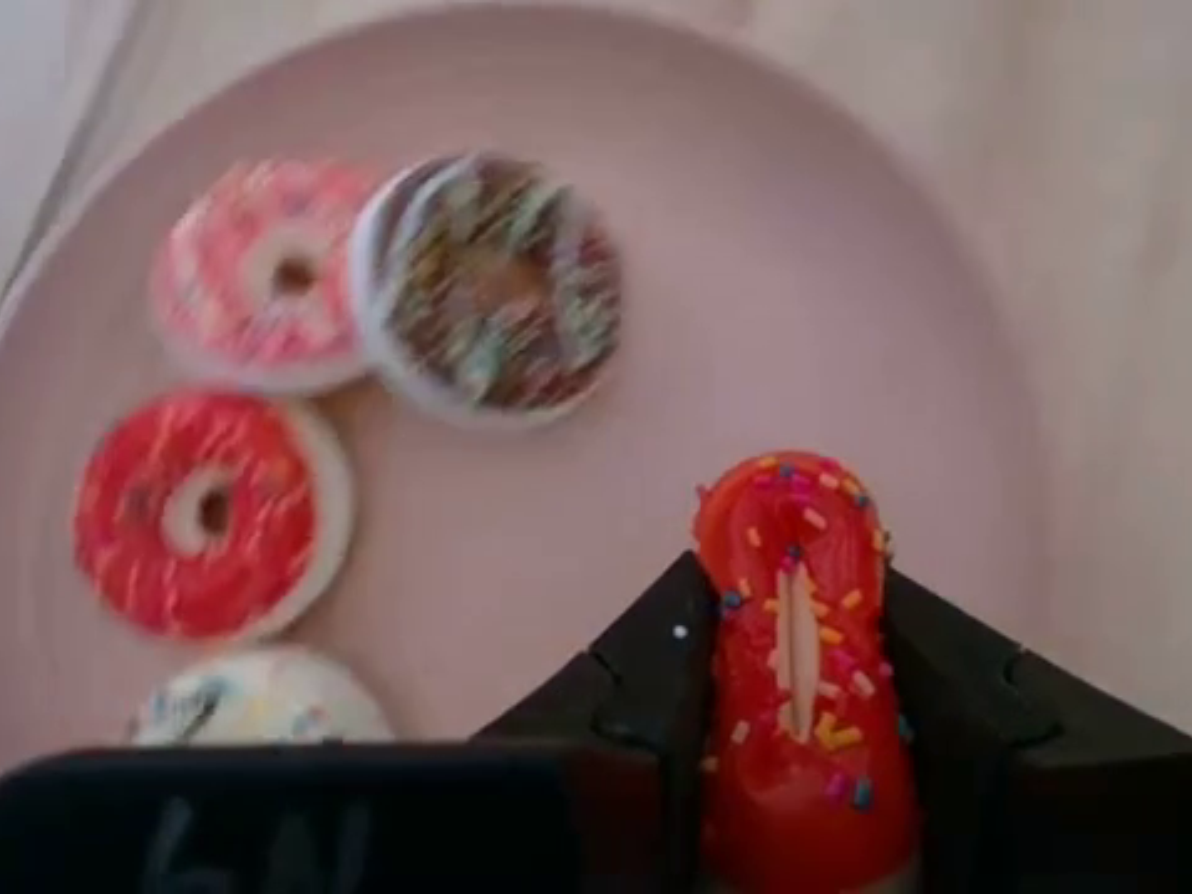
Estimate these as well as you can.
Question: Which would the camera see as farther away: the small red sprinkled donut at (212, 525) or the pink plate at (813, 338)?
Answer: pink plate

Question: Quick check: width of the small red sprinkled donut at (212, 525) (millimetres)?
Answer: 46

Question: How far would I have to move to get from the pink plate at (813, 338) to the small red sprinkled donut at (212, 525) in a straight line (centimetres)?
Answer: 11.3

